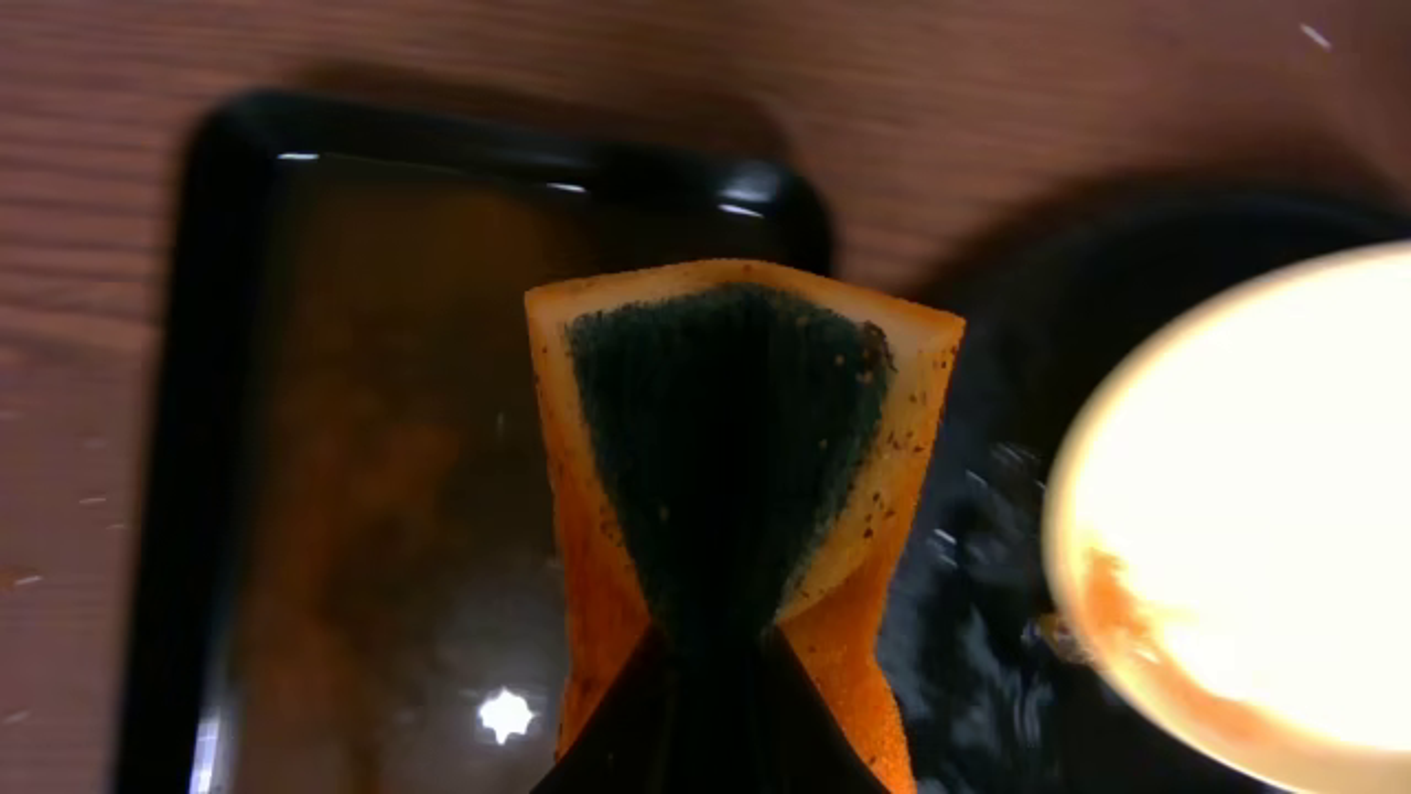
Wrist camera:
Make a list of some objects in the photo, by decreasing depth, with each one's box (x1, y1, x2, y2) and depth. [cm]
black round pan: [877, 187, 1411, 794], 26.0 cm
black rectangular tray: [112, 93, 831, 794], 21.6 cm

